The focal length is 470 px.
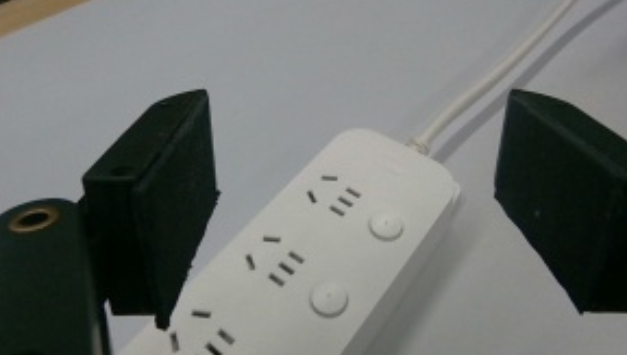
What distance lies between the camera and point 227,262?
8.00 inches

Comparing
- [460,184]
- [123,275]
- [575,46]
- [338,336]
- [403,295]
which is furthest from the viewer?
[575,46]

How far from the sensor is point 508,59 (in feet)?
0.969

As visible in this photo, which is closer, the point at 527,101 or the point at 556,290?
the point at 527,101

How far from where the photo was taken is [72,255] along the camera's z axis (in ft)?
0.218

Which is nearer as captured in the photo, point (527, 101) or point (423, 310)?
point (527, 101)

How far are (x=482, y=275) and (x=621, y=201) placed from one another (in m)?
0.159

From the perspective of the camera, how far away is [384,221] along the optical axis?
8.25 inches

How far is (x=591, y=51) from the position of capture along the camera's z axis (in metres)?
0.327

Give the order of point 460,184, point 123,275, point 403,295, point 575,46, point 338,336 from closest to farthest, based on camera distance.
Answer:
1. point 123,275
2. point 338,336
3. point 403,295
4. point 460,184
5. point 575,46

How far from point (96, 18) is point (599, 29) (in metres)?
0.408

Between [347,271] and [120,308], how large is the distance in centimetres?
12.4

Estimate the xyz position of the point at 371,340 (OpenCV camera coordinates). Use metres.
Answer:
(0.024, 0.068, 0.203)

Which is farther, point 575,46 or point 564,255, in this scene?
point 575,46

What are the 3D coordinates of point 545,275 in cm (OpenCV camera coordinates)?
(10.9, 4.6, 22.2)

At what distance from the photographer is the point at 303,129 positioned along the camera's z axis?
29.5cm

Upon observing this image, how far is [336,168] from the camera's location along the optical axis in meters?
0.232

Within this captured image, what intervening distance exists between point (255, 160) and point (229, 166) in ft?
0.052

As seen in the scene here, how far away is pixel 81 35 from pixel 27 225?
1.183 feet

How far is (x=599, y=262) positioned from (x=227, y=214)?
0.201 m

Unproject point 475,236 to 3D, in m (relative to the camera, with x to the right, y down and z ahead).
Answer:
(0.082, 0.029, 0.238)

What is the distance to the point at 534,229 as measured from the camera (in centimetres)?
9.7

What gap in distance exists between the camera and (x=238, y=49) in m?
0.356
